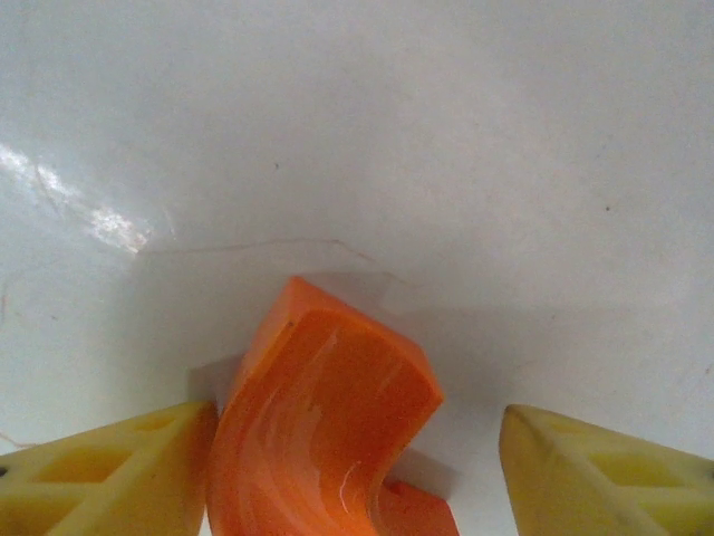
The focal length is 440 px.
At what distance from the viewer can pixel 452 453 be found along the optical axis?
10.3cm

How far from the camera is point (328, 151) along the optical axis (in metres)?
0.078

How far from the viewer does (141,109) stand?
73 mm

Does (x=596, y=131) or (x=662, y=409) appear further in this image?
(x=662, y=409)

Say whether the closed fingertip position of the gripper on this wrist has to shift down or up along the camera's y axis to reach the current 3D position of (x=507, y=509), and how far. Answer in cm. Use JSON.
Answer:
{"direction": "down", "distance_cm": 2.8}

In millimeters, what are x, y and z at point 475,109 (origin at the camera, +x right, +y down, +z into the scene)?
(22, -28, 78)

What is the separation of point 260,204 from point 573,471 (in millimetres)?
67

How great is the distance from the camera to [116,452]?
0.072 meters

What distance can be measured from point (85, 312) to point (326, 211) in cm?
5.0

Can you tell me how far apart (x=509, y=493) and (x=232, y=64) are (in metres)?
0.097

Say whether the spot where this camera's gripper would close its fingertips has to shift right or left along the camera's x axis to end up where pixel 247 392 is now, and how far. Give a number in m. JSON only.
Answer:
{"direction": "left", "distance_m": 0.019}

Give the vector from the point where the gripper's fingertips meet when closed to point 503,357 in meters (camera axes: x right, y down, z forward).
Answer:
(0.031, -0.014, 0.002)

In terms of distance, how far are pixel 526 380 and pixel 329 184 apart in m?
0.062

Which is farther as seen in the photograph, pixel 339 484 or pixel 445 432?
pixel 445 432

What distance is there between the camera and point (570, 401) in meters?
0.101

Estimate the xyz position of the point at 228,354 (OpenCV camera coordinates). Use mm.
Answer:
(-26, 17, 89)

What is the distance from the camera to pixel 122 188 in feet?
0.250

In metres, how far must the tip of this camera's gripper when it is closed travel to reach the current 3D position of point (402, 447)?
0.017

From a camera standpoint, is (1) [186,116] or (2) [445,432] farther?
(2) [445,432]

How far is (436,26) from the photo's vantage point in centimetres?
7.3

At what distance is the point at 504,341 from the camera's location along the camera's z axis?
9.4 cm

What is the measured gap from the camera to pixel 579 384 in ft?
0.328

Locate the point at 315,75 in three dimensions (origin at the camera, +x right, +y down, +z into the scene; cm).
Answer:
(-0.7, -3.2, 7.4)
